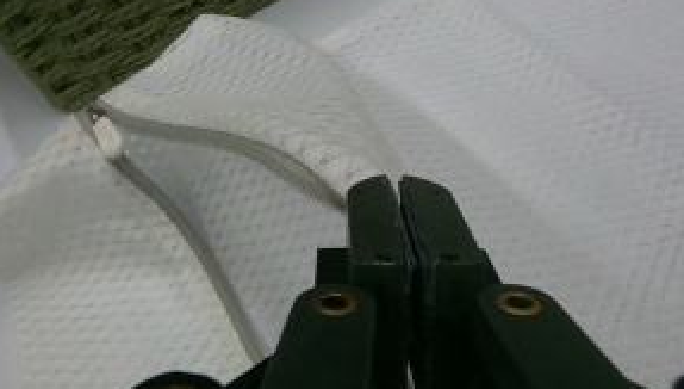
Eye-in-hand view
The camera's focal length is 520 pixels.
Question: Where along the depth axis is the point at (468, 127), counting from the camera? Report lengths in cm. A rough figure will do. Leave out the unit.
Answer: 24

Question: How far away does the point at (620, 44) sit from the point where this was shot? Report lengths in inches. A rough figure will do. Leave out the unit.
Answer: 10

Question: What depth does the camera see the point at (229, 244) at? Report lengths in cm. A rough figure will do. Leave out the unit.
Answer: 22

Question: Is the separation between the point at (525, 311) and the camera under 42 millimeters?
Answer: nope

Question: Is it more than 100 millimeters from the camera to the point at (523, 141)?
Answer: yep

